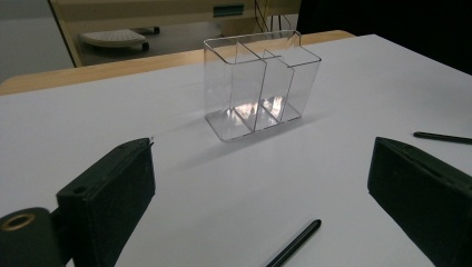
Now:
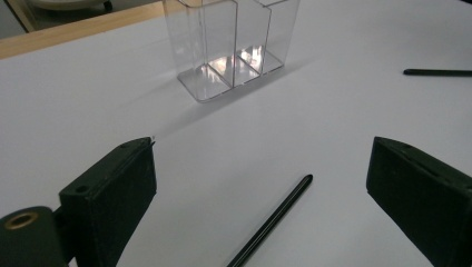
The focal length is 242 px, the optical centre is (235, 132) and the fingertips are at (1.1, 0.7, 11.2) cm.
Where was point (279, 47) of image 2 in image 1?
[299, 100]
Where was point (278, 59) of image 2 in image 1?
[297, 111]
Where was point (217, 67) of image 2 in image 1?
[241, 112]
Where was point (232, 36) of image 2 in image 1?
[258, 88]
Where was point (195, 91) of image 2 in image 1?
[219, 131]
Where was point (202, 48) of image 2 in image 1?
[231, 95]
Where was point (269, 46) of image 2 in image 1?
[290, 99]
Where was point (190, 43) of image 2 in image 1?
[222, 90]
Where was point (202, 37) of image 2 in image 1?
[232, 86]
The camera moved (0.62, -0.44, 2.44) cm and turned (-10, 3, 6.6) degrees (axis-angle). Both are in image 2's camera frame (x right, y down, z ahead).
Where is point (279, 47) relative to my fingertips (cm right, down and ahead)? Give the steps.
Match in image 1: (299, 100)
Lens distortion: small
Without the rotation = (299, 100) rotated by (10, -3, -6.6) degrees = (281, 50)
Shift in y = 50 - 47 = 3 px, too small to triangulate
Depth ≈ 27.4 cm
Right of the camera ≈ 5.1 cm
Down from the camera ≈ -9.8 cm
Offset = (right, down, depth) - fingertips = (5.1, -9.8, 27.4) - (1.1, 0.7, 11.2) = (4.0, -10.5, 16.2) cm
Between the fingers? no
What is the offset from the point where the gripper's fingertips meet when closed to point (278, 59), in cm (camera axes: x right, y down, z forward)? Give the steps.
Match in image 1: (297, 111)
Lens distortion: small
Without the rotation = (297, 111) rotated by (10, -3, -6.6) degrees = (280, 61)
Shift in x = 280 - 278 = 2 px, too small to triangulate
Depth ≈ 28.9 cm
Right of the camera = (x - centre x) * depth / focal length = (278 - 235) * 28.9 / 242 = 5.1 cm
Down from the camera = (y - centre y) * depth / focal length = (59 - 132) * 28.9 / 242 = -8.7 cm
Offset = (right, down, depth) - fingertips = (5.1, -8.7, 28.9) - (1.1, 0.7, 11.2) = (4.0, -9.4, 17.7) cm
Between the fingers? no
